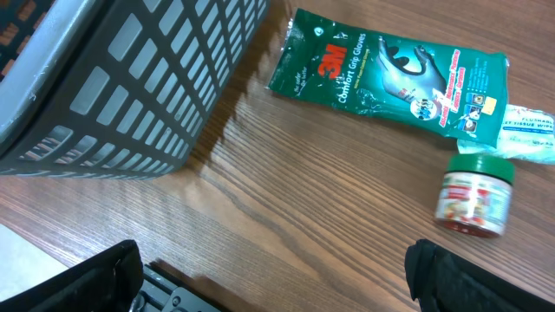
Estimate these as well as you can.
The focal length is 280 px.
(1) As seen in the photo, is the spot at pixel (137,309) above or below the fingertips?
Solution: below
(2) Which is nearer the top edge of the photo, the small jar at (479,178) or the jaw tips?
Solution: the small jar at (479,178)
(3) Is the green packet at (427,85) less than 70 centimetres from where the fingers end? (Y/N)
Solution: Y
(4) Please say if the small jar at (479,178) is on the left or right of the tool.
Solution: right
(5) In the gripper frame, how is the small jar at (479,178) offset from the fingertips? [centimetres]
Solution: 22.1 centimetres right, 8.3 centimetres down, 19.4 centimetres forward
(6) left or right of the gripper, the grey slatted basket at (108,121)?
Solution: left
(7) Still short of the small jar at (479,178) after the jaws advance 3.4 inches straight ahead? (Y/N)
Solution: Y
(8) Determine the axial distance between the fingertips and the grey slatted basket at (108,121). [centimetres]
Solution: about 10.1 centimetres
